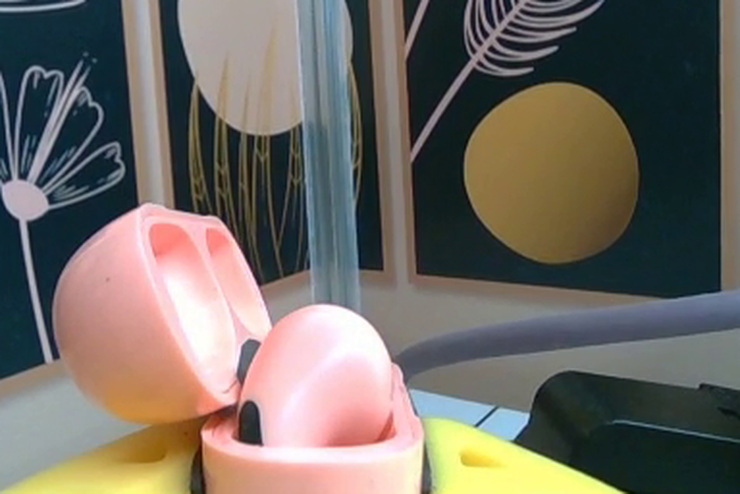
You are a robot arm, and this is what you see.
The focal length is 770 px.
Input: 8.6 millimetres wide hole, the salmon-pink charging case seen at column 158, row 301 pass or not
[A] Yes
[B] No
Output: B
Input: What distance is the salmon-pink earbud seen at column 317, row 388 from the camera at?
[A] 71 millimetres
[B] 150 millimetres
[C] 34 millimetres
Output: A
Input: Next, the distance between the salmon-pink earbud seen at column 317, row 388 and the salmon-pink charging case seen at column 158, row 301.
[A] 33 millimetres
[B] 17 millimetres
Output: B
